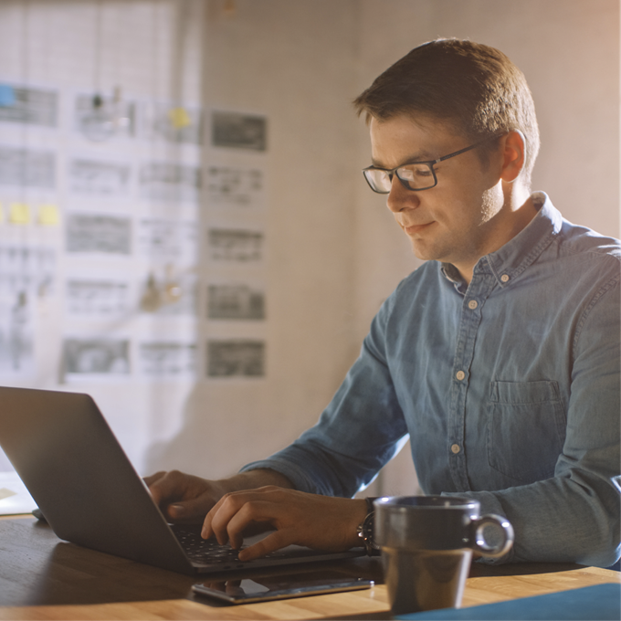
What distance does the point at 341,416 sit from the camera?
1304 mm

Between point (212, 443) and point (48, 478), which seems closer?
point (48, 478)

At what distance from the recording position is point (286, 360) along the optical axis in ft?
11.8

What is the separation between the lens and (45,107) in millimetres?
3193

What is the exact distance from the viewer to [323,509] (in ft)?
2.70

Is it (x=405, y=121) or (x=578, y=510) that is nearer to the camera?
(x=578, y=510)

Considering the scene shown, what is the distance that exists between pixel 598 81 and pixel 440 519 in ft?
7.41

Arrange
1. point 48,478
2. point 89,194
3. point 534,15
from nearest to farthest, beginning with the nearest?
point 48,478, point 534,15, point 89,194

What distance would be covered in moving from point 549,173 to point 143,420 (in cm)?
191

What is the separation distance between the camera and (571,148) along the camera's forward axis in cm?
253

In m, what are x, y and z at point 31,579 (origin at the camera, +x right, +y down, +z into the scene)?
(-0.25, 0.24, 0.70)

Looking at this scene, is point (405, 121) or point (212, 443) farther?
point (212, 443)

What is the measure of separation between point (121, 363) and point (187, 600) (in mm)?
2757

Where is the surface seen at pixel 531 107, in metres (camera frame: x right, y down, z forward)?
(0.36, -0.33, 1.28)

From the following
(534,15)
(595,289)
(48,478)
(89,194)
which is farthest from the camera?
(89,194)

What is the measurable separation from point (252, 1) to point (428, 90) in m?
2.70

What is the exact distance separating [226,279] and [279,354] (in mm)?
428

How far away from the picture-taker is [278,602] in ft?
2.06

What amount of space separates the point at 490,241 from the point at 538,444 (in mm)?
333

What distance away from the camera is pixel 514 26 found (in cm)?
280

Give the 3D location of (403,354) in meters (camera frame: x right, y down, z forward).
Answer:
(0.16, 0.07, 1.31)

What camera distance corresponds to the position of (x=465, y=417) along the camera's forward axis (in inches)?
46.6

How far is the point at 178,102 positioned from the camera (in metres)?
3.45
